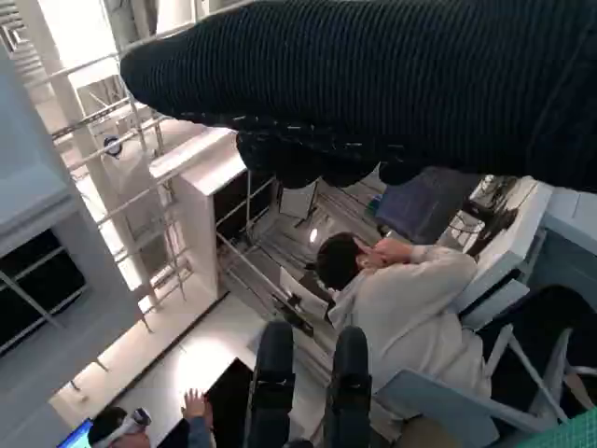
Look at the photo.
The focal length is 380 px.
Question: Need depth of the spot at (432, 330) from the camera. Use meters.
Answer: 1.037 meters

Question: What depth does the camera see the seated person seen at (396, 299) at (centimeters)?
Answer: 103.8 centimeters

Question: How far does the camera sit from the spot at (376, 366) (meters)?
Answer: 1.040 meters

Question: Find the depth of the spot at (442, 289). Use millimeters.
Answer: 1029 millimeters

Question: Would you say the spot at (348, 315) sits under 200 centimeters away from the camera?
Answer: yes

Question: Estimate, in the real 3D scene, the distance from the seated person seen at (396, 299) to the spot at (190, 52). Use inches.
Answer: 40.7 inches

